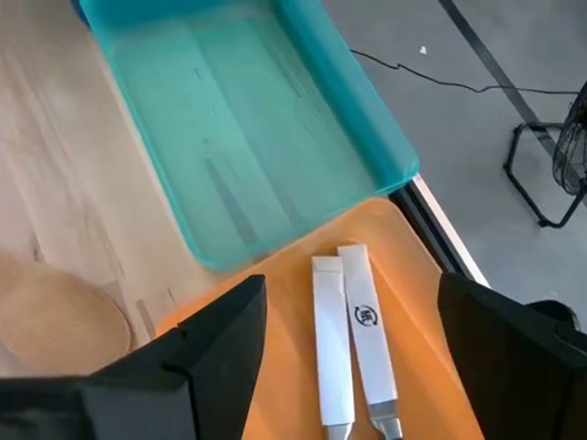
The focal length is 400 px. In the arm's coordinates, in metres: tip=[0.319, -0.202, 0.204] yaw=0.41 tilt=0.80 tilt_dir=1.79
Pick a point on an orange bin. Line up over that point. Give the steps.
Orange bin: pixel (424, 367)
Where the gripper would land: (281, 359)
Error right in the image ≈ 0.118 m
Error up in the image ≈ -0.003 m
Image right, in the arm's axes = (cos(yaw), sin(yaw)) = (cos(0.41), sin(0.41)) = (0.917, 0.399)
Image up, in the arm's axes = (-sin(yaw), cos(yaw)) = (-0.399, 0.917)
Move = error right × image right + error up × image up = 0.118 × (0.917, 0.399) + (-0.003) × (-0.399, 0.917) = (0.109, 0.044) m
Goal = tip + move = (0.319, -0.202) + (0.109, 0.044) = (0.428, -0.158) m
Distance to move = √(0.109² + 0.044²) = 0.118 m
Lined up already (within 0.02 m)? 0.118 ≥ 0.02, so no
